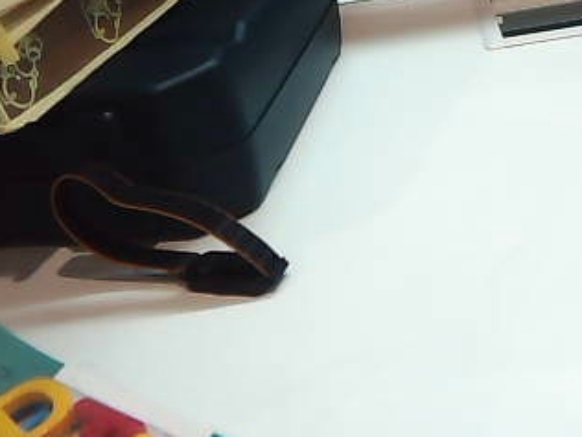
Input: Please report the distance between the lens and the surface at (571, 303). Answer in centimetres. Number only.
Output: 34
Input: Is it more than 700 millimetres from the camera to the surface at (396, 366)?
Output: no
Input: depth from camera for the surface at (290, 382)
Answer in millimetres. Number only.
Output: 348
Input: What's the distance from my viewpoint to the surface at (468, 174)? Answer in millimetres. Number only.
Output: 446
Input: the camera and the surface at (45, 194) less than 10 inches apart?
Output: no
